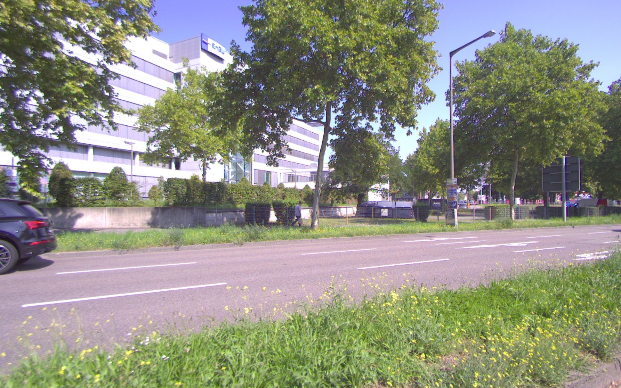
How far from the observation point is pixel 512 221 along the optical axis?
846 inches

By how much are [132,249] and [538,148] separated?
27402 millimetres

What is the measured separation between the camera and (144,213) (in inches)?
820

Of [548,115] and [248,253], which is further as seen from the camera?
[548,115]

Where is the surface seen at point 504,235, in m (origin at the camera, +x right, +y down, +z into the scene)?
(8.53, 1.77, 15.14)

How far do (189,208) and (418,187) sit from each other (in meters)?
53.7

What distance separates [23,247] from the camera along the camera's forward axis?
24.4ft

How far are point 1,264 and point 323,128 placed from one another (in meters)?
12.8

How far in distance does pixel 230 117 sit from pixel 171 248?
7.63m

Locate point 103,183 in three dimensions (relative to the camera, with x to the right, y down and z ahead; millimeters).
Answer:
(-12176, -581, 20062)

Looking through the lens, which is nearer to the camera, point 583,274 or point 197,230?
point 583,274

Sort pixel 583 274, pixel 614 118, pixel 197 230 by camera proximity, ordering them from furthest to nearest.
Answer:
pixel 614 118 → pixel 197 230 → pixel 583 274

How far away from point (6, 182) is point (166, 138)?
1802 cm

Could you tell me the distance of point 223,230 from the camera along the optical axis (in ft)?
45.2

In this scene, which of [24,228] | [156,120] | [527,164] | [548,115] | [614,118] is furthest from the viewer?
[527,164]

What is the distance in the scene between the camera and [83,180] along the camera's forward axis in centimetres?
1949

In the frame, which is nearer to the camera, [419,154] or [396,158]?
[396,158]

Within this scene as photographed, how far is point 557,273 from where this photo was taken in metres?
4.81

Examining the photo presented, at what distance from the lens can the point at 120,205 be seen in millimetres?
20172

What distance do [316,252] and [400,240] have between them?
4.50 meters

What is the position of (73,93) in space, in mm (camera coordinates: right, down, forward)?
(-7565, -3075, 10888)

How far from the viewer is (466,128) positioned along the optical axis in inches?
961

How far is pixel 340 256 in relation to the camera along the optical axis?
9.14 meters
